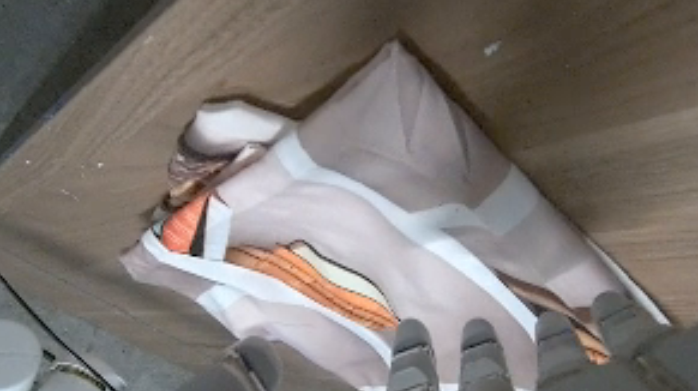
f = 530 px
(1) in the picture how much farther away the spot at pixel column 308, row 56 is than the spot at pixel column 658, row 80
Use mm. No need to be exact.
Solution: 48 mm.
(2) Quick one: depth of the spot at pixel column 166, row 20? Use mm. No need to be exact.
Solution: 221 mm.
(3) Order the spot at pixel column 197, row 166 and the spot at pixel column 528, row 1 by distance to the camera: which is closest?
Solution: The spot at pixel column 528, row 1.
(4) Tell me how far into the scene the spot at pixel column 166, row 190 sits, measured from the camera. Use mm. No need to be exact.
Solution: 353 mm.
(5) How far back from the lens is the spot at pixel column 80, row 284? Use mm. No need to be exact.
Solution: 686 mm.
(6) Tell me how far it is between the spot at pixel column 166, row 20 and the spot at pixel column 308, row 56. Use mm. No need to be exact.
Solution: 59 mm.
